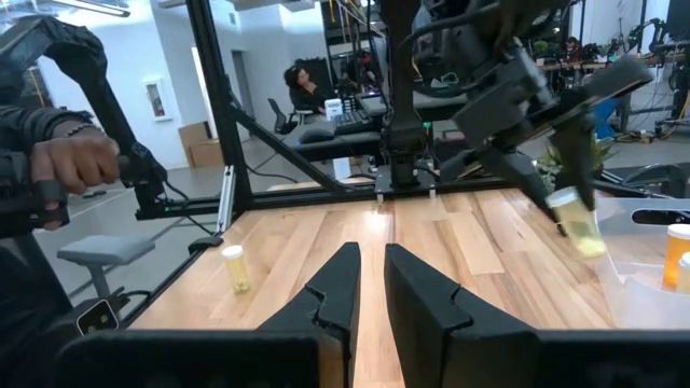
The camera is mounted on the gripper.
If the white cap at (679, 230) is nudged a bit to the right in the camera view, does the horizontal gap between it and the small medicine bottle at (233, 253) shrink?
no
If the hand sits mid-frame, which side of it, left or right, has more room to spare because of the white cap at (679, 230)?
left
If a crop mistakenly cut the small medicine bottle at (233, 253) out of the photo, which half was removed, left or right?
left
